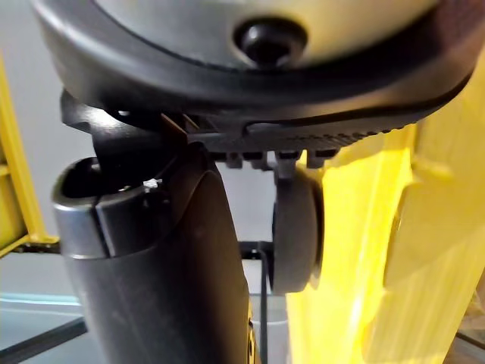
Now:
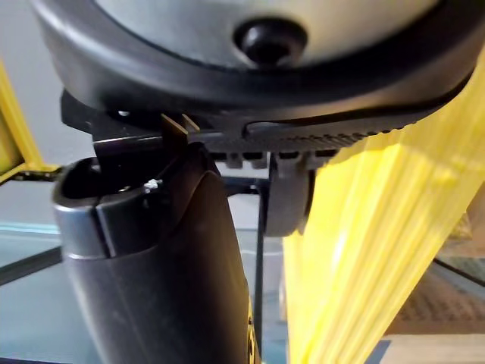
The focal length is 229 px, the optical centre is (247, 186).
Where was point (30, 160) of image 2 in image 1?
[33, 231]
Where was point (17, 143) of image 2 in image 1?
[23, 212]
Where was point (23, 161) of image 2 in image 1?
[27, 232]
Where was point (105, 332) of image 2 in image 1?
on the gripper
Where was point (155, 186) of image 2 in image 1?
on the gripper
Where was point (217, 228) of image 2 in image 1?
on the gripper
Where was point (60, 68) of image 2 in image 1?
on the gripper
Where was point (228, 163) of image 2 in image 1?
on the gripper
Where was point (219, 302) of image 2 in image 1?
on the gripper
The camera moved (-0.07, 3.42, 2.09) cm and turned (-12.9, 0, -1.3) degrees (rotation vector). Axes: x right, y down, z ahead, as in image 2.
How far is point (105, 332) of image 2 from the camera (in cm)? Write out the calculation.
Match in image 1: it moves with the camera, so can't triangulate
Estimated depth ≈ 5.2 cm
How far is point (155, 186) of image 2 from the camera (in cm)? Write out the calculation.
Match in image 1: it moves with the camera, so can't triangulate
Estimated depth ≈ 4.7 cm
